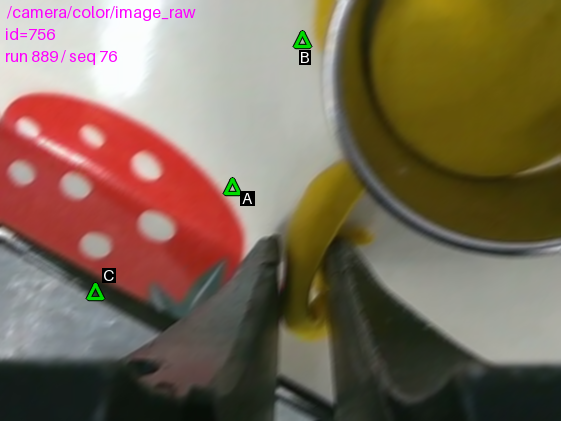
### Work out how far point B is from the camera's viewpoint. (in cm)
13.2

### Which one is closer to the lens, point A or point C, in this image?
point A

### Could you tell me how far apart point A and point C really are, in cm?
5.4

